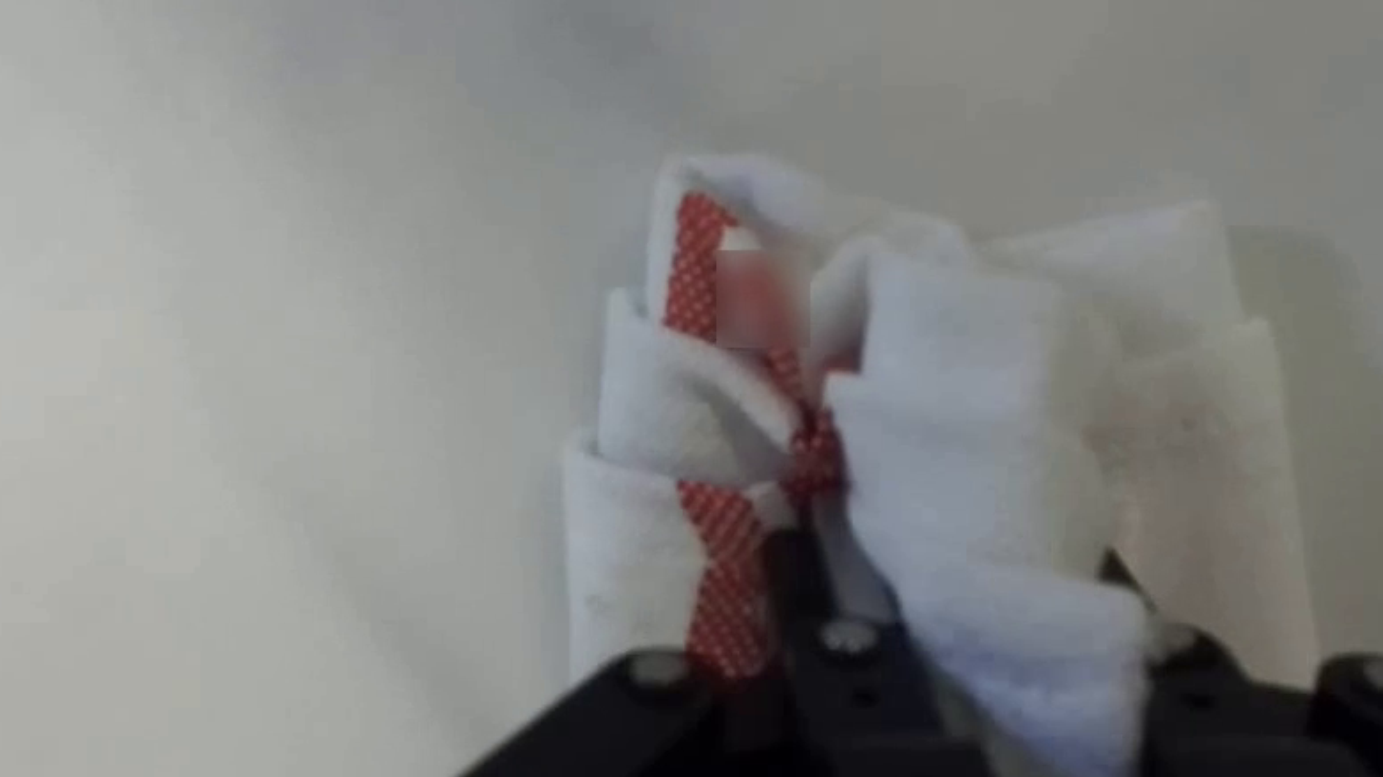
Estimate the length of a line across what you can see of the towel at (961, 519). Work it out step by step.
Physical size ≈ 9.6 cm
Opposite edges: (564, 477), (1302, 556)
Size in pixels = √((1302 − 564)² + (556 − 477)²) = 742 px
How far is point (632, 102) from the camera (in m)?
0.182
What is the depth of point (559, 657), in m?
0.195
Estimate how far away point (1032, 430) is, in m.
0.139
